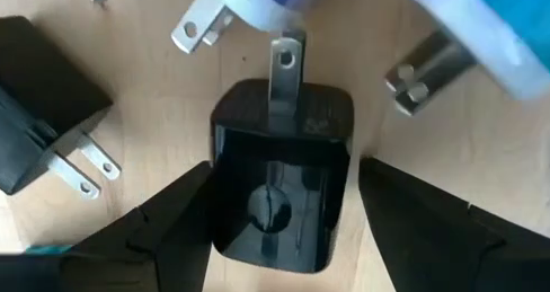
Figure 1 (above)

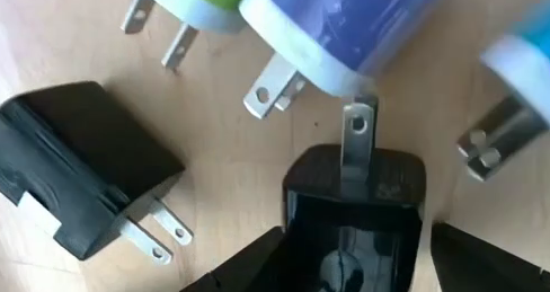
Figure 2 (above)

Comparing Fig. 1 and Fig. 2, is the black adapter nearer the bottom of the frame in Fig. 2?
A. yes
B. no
A.
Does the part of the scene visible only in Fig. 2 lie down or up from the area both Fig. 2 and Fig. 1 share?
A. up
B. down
A.
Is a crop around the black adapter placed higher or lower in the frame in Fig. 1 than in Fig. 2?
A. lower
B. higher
B.
